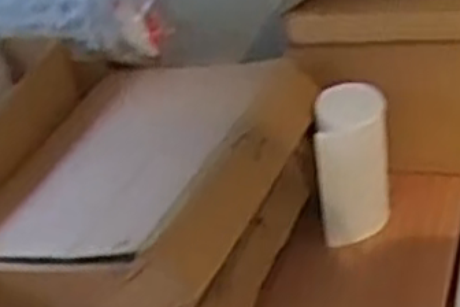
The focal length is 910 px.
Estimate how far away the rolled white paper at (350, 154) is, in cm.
90.9
